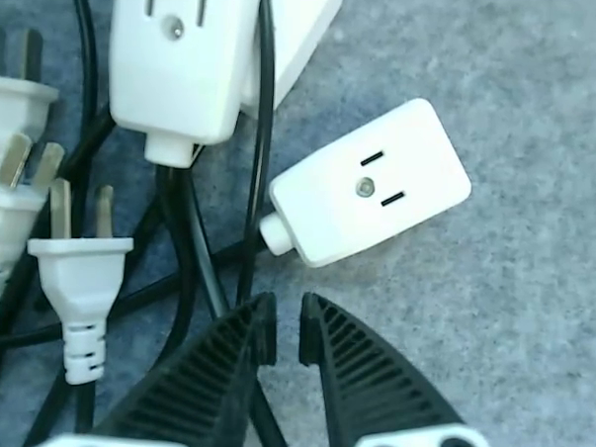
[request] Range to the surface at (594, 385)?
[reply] 13.4 centimetres.
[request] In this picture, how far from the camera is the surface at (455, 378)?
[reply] 13.4 centimetres.
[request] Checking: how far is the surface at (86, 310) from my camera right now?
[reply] 11.6 centimetres.
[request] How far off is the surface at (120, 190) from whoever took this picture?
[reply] 13.8 centimetres.
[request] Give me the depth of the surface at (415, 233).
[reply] 13.7 centimetres.
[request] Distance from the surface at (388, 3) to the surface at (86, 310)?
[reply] 12.6 centimetres.
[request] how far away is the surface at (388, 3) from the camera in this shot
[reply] 14.1 centimetres.
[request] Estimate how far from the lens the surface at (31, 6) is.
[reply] 14.2 centimetres.
